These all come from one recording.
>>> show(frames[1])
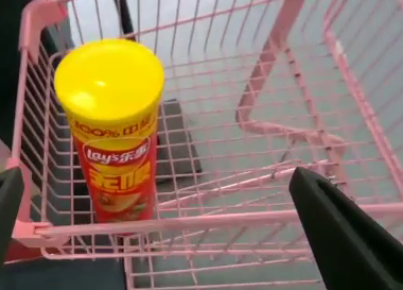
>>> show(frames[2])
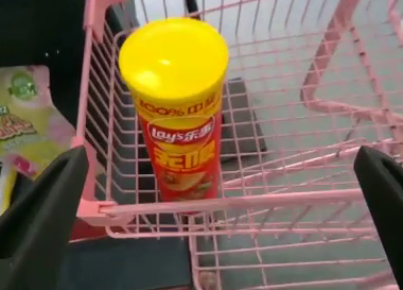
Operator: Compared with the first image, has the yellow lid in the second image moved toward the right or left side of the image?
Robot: right
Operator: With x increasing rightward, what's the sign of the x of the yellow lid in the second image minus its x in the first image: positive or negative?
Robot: positive
